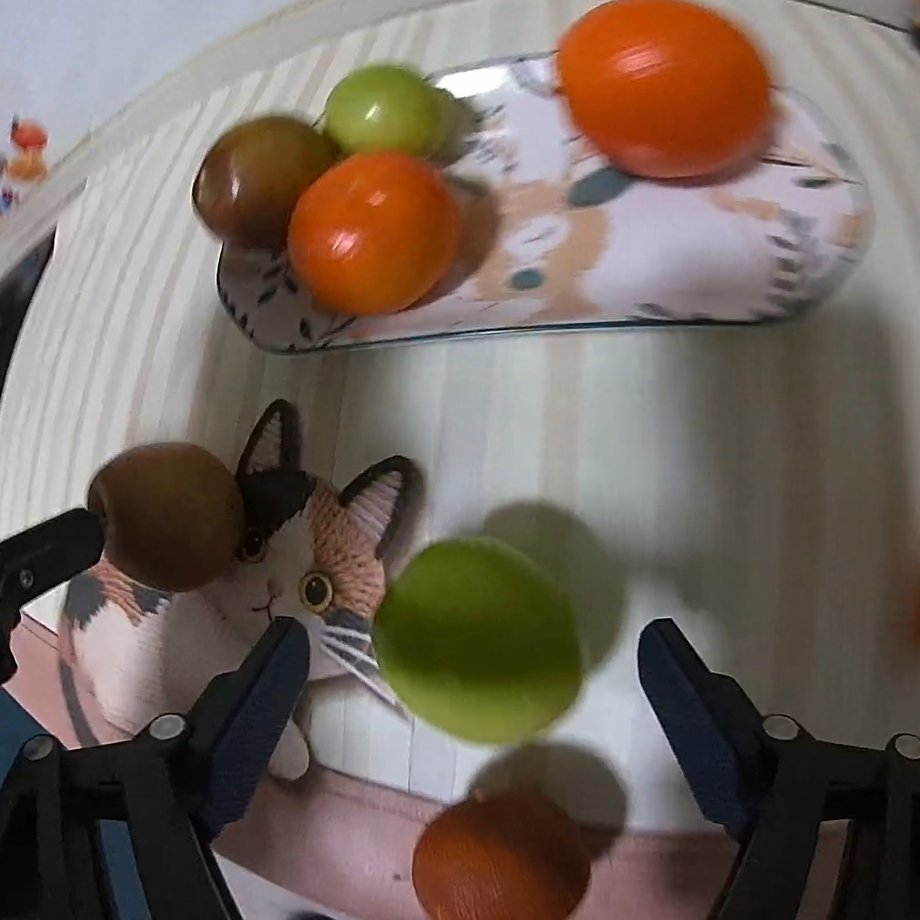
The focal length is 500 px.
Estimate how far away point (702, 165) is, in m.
0.133
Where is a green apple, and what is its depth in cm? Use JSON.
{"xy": [477, 643], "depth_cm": 11.7}
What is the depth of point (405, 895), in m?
0.155
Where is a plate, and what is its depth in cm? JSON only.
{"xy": [572, 244], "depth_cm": 16.8}
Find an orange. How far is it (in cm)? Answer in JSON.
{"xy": [374, 234], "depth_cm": 14.2}
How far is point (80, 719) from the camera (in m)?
0.230
